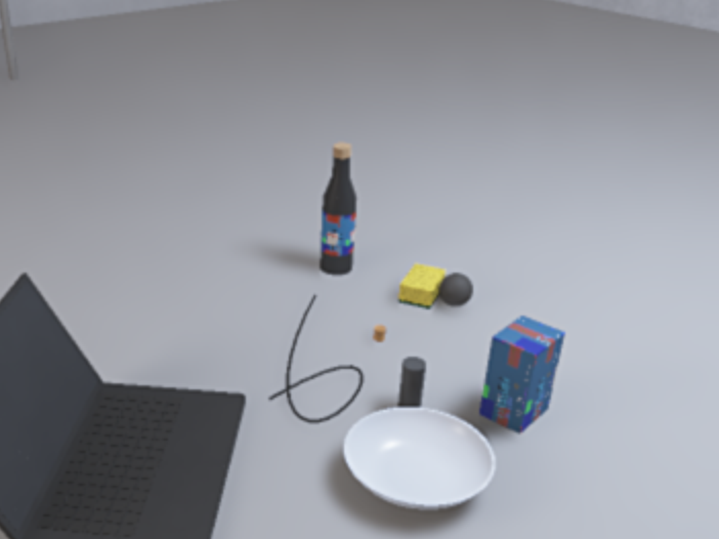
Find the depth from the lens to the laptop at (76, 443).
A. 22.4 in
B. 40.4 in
B.
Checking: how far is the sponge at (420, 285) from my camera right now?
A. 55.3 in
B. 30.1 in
A.
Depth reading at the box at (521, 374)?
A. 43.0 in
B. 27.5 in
A.
